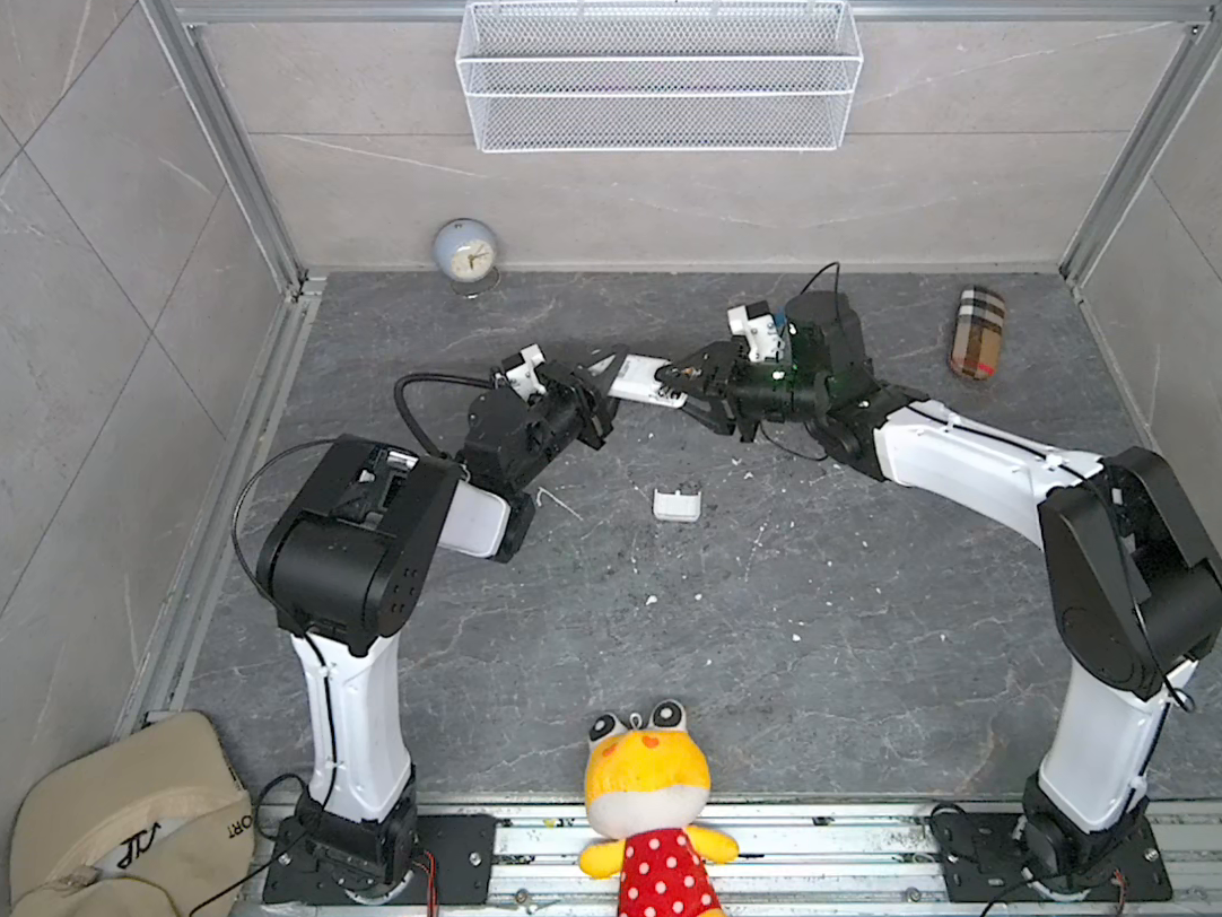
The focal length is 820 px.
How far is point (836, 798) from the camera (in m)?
0.79
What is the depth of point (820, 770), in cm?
80.4
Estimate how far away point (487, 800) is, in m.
0.80
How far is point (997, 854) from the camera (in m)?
0.75
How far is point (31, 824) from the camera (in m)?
0.75
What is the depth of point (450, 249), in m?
1.16
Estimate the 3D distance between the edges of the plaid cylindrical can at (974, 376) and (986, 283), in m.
0.15
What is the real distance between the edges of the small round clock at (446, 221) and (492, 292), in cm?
12.0
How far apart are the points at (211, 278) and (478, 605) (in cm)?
54.8
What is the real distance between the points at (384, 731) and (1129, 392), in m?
1.04
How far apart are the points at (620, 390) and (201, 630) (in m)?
0.53
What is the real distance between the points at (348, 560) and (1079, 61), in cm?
99.0
